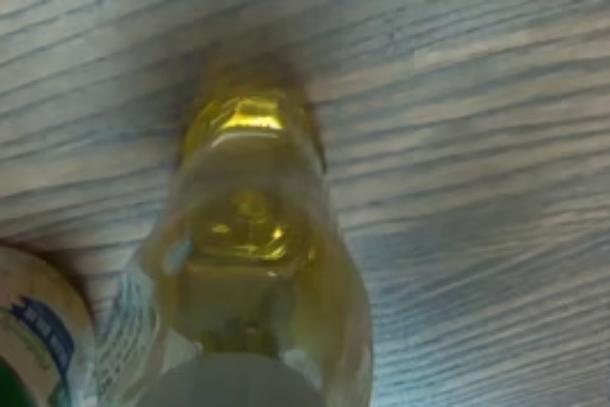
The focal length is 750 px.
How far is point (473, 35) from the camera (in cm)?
23.3
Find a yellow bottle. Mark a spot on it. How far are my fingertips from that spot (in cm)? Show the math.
Where the fingertips would meet: at (258, 371), depth ≈ 9.5 cm
Yellow bottle: at (245, 286), depth ≈ 10.9 cm
Ahead = object depth - fingertip depth = 10.9 - 9.5 = 1.4 cm
Right of the fingertips ≈ -0.2 cm
Down from the fingertips ≈ -0.7 cm
Distance = √(ahead² + right² + down²) = √(1.4² + (-0.2)² + (-0.7)²) = 1.6 cm
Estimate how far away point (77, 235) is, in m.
0.245
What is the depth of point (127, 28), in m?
0.234
